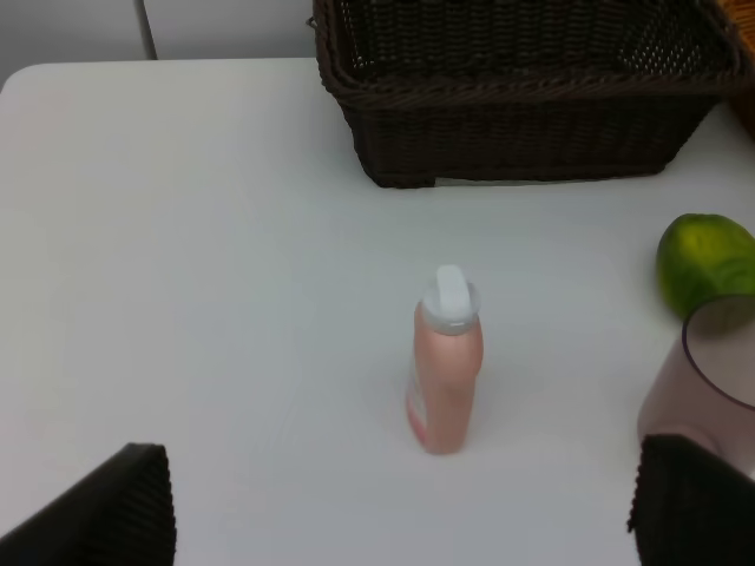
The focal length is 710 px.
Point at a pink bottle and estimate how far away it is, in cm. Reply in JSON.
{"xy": [446, 364], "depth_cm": 34.1}
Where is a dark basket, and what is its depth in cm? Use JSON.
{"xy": [457, 89], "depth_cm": 45.0}
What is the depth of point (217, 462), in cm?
39.6
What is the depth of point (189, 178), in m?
0.539
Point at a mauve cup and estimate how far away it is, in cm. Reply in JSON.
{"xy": [701, 397], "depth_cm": 33.4}
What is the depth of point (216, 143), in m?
0.566
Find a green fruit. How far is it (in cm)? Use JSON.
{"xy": [706, 252], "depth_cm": 43.6}
